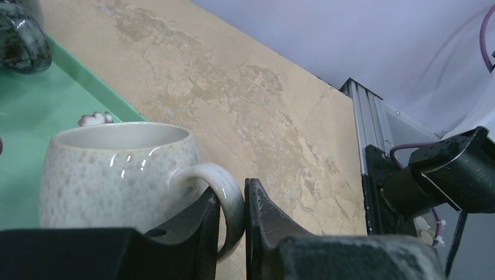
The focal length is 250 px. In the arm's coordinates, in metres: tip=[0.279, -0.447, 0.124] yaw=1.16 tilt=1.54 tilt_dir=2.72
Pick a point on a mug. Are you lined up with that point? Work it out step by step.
Mug: at (126, 173)
Spot straight below the gripper: (192, 242)
Gap right in the picture ~ -0.058 m
Gap up in the picture ~ -0.011 m (as if seen from straight overhead; perspective puts the point's pixel above the landing spot)
Picture right, in the arm's axes = (cos(yaw), sin(yaw)) = (cos(1.16), sin(1.16)) = (0.399, 0.917)
Picture up, in the arm's axes = (-sin(yaw), cos(yaw)) = (-0.917, 0.399)
Move = gap right * picture right + gap up * picture up = -0.058 * (0.399, 0.917) + (-0.011) * (-0.917, 0.399) = (-0.013, -0.058) m
New position = tip + move = (0.279, -0.447) + (-0.013, -0.058) = (0.266, -0.505) m
Distance to move = sqrt((-0.013)**2 + (-0.058)**2) = 0.059 m
Lined up (within 0.02 m)? 0.059 >= 0.02, so no
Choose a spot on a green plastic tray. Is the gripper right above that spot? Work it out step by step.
Green plastic tray: at (46, 99)
Spot straight below the gripper: (192, 242)
Gap right in the picture ~ -0.159 m
Gap up in the picture ~ 0.104 m
Picture right, in the arm's axes = (cos(yaw), sin(yaw)) = (cos(1.16), sin(1.16)) = (0.399, 0.917)
Picture up, in the arm's axes = (-sin(yaw), cos(yaw)) = (-0.917, 0.399)
Move = gap right * picture right + gap up * picture up = -0.159 * (0.399, 0.917) + 0.104 * (-0.917, 0.399) = (-0.159, -0.104) m
New position = tip + move = (0.279, -0.447) + (-0.159, -0.104) = (0.120, -0.551) m
Distance to move = sqrt((-0.159)**2 + (-0.104)**2) = 0.190 m
Lined up (within 0.02 m)? 0.190 >= 0.02, so no
